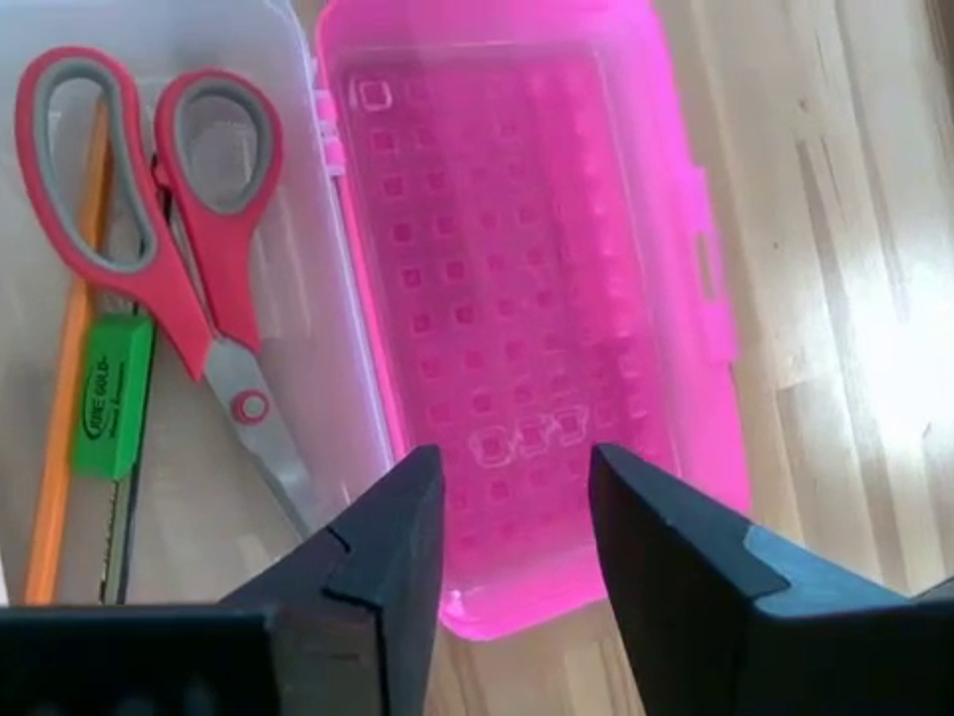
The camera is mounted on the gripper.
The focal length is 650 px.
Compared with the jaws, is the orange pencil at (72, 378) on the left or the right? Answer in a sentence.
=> With respect to the fingers, the orange pencil at (72, 378) is located on the left.
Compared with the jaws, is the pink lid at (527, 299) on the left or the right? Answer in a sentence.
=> With respect to the fingers, the pink lid at (527, 299) is located on the right.
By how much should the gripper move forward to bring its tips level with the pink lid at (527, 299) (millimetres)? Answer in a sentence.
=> In the pointing direction, the distance still to close between the jaws and the pink lid at (527, 299) is 154mm.
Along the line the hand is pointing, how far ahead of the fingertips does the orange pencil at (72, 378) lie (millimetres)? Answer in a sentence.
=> The orange pencil at (72, 378) lies ahead of the gripper tips, along the gripper axis, by 85mm.
